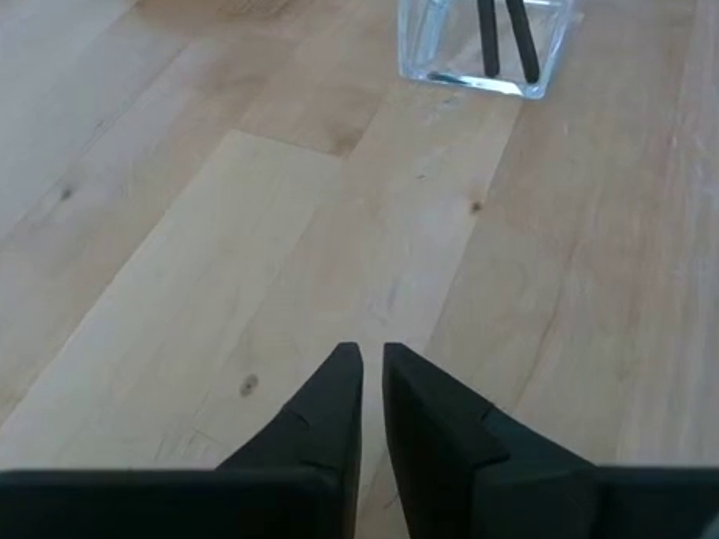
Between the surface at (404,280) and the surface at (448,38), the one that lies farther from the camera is the surface at (448,38).
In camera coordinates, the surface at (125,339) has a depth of 142 mm.
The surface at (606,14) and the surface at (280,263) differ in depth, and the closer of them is the surface at (280,263).
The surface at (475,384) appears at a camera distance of 133 mm.
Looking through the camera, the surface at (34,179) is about 180 mm away.
